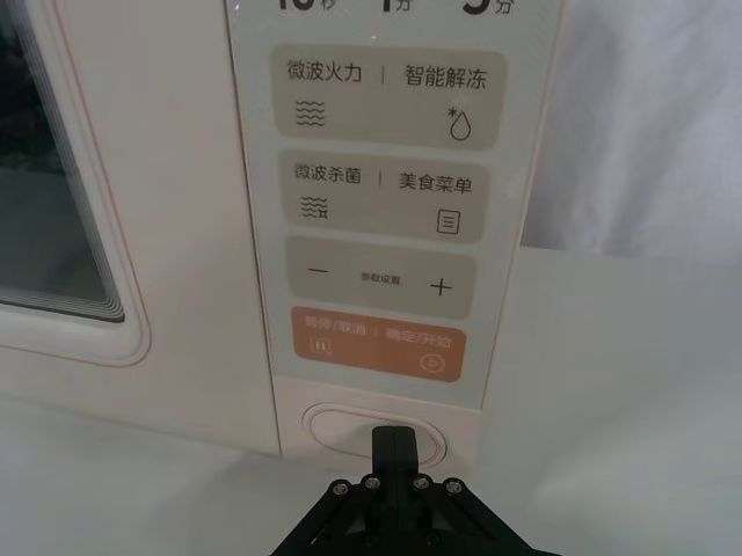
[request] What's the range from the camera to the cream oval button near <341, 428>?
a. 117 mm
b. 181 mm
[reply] b.
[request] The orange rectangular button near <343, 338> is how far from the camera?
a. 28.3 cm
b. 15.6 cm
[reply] b.
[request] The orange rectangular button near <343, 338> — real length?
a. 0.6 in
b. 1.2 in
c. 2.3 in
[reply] c.
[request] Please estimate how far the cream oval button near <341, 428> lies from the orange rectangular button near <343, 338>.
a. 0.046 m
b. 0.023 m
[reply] a.
